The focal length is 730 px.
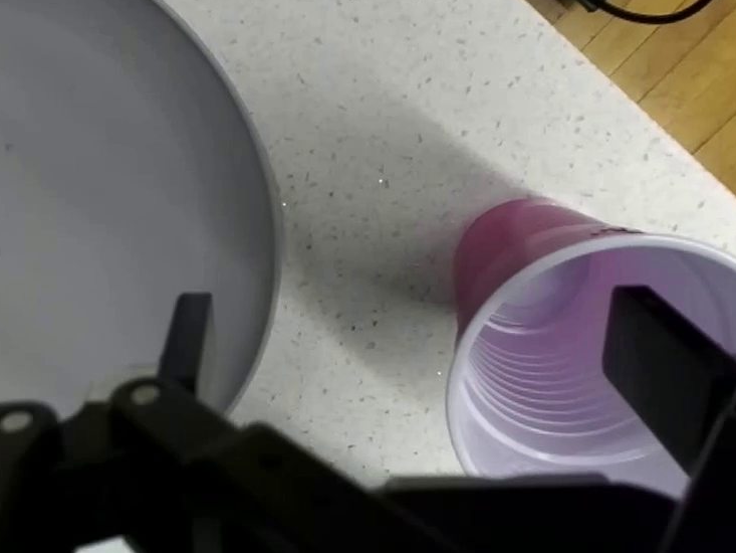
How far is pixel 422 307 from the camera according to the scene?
1.063ft

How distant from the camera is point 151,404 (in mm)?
108

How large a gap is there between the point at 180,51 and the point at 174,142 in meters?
0.037

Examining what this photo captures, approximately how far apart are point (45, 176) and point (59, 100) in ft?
0.111

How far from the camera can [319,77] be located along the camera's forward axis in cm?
29.2

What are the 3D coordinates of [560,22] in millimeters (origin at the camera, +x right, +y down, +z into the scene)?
(283, -378, 1117)

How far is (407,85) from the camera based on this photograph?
0.964 ft

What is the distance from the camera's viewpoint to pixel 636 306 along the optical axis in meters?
0.159

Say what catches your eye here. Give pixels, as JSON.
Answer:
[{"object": "magenta cup", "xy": [508, 260]}]

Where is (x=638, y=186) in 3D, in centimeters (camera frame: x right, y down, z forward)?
(10.7, -3.7, 30.9)

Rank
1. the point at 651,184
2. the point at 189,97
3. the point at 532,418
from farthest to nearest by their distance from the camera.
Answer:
the point at 651,184
the point at 189,97
the point at 532,418

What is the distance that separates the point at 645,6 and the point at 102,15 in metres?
1.009

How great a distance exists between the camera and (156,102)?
0.289 metres

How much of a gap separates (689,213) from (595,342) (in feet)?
0.213

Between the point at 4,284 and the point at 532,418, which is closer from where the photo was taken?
the point at 532,418

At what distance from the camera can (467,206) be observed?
0.311 meters

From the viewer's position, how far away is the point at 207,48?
0.271m

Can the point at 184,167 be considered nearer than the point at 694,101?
Yes
